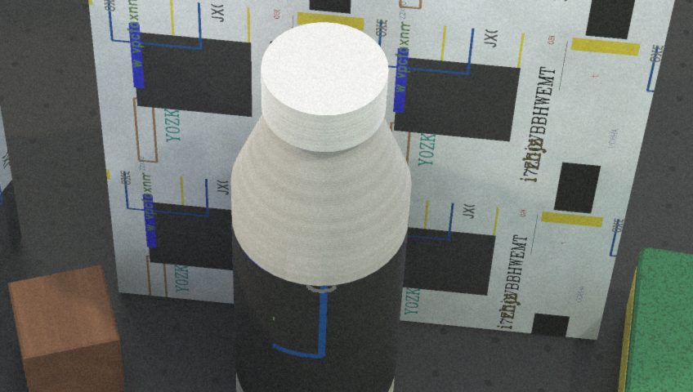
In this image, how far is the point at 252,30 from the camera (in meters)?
0.48

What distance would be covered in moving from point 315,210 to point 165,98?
0.217 feet

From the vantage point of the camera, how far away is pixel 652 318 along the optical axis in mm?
539

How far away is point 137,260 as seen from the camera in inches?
22.07

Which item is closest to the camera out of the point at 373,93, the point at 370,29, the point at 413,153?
the point at 373,93

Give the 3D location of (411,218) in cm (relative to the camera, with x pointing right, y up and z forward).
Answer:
(1.8, -0.6, 53.3)

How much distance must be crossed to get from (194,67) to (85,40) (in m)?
0.16

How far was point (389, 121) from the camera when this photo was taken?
502mm

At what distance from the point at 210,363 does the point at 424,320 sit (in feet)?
0.21

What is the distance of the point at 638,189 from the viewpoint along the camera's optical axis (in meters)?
0.61

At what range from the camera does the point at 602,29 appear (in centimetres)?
46.9

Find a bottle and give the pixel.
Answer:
(319, 220)

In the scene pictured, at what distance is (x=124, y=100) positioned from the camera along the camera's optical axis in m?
0.51

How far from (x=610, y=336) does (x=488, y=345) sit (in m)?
0.04

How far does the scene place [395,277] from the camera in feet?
1.62

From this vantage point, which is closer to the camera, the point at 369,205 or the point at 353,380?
the point at 369,205

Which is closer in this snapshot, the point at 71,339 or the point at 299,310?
the point at 299,310

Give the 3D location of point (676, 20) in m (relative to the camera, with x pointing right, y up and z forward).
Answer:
(0.113, 0.061, 0.656)
